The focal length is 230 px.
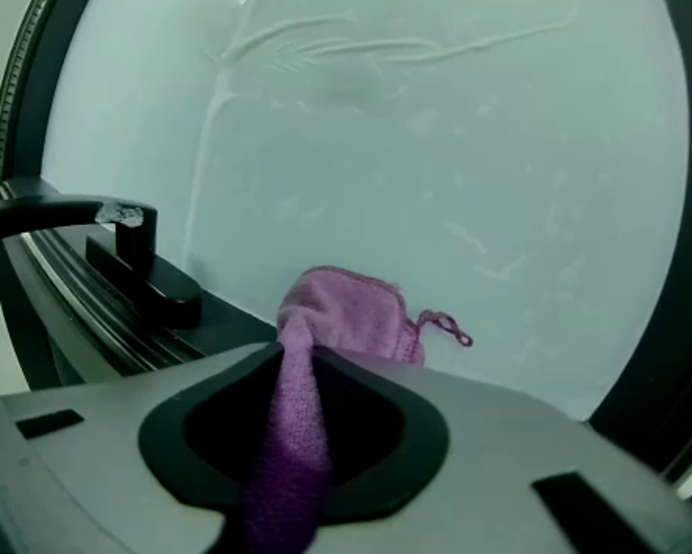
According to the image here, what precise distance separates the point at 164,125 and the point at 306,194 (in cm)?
14.0

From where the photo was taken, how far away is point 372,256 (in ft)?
0.463

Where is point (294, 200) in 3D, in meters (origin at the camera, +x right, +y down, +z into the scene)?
(-0.031, -0.047, 0.137)

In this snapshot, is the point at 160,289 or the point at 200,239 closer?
the point at 160,289

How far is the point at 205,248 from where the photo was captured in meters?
0.157

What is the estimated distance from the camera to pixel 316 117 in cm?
11.9

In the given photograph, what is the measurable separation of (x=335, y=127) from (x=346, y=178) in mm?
32

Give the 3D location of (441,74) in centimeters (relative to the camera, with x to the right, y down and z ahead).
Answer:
(6.0, -11.2, 10.2)

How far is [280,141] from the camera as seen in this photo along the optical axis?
12.6 centimetres

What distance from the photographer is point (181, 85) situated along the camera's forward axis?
0.117 m

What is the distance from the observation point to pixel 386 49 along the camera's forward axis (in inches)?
3.95

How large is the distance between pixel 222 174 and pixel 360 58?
11.9 centimetres

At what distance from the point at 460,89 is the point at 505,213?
0.075 m

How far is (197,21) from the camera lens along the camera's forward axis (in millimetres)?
97

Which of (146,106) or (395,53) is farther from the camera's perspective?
(146,106)

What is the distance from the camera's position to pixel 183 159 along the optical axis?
0.137m

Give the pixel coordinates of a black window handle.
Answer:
[66,217]
